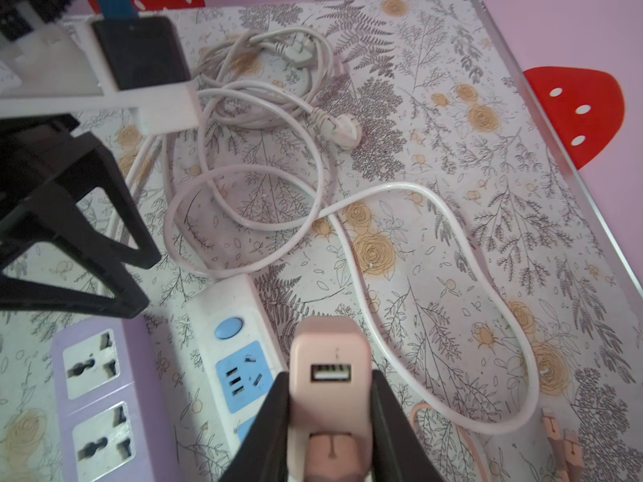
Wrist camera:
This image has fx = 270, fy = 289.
Straight-line distance, the spot at pixel x=35, y=438 to the pale pink plastic charger plug @ x=330, y=354: 26.8 cm.
Straight-line distance, the spot at pixel x=16, y=390 to the spot at pixel x=301, y=143: 31.3 cm.
Straight-line distance, the spot at pixel x=489, y=90 to the spot at pixel x=397, y=456: 41.2 cm.
